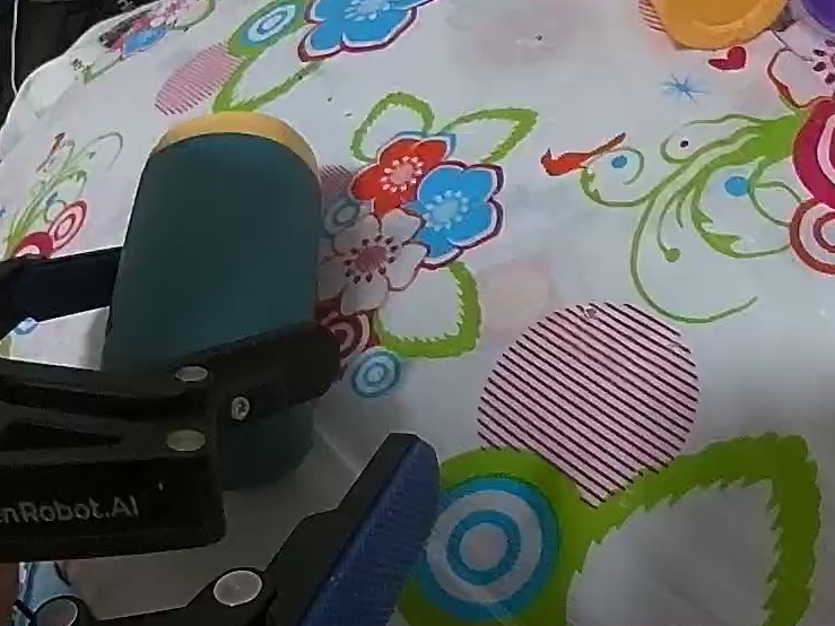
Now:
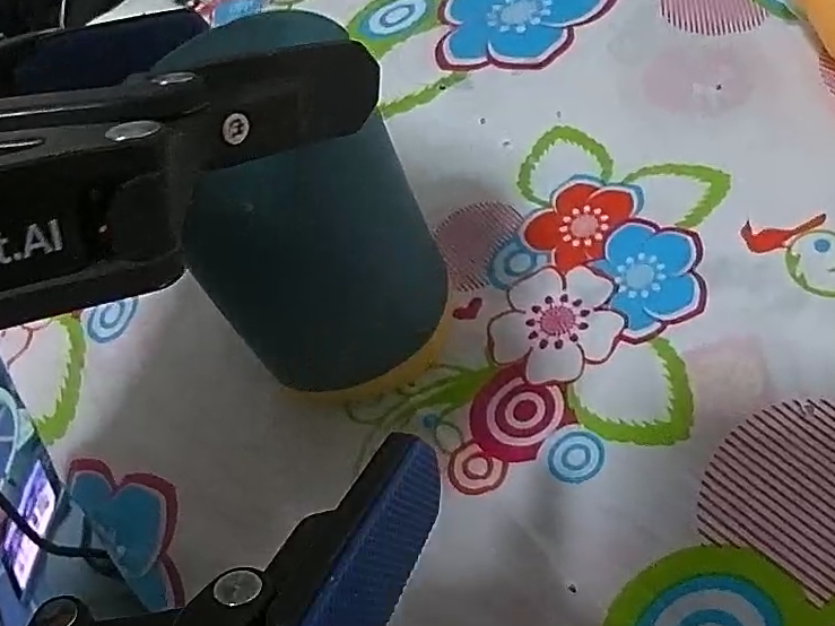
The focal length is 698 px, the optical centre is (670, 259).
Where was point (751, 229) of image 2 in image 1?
[551, 156]
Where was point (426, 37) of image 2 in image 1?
[293, 37]
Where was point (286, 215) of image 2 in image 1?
moved
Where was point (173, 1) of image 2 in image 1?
[103, 46]
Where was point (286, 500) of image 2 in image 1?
hidden
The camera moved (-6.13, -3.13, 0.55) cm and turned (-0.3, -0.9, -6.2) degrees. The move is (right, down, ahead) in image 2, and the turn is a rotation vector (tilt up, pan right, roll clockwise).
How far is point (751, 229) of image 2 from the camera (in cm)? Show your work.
Same point in image 1: (551, 156)
Lens distortion: small
With the camera's turn undone = (551, 156) rotated by (0.3, 0.9, 6.2) degrees = (574, 141)
Shift in x = 574 - 751 = -177 px
Pixels from centre = 574 - 670 = -96 px
Depth = (focal length * move right - pixels from centre * move ahead) / shift = (698 * (-6.13) - (-96) * 0.55) / (-177) = (-4278.74 - (-52.8)) / (-177) = -4225.94 / (-177) = 23.9 cm
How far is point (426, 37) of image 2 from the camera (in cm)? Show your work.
Same point in image 1: (293, 37)
Lens distortion: too large to triangulate
Estimated depth: about 30.9 cm
